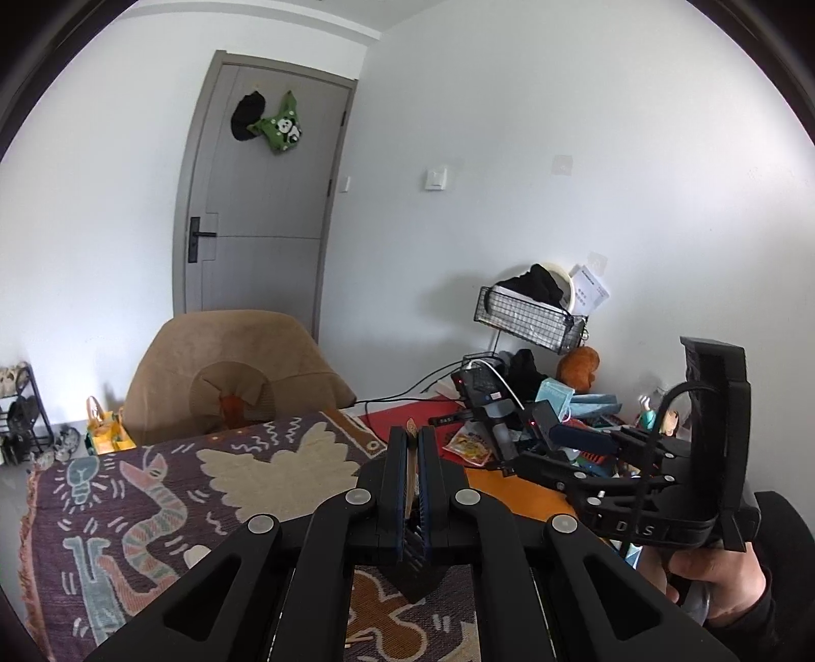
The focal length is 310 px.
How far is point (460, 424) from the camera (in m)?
0.692
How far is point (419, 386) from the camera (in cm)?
124.2
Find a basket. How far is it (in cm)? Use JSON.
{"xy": [544, 325], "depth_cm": 66.2}
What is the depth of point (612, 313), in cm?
65.7
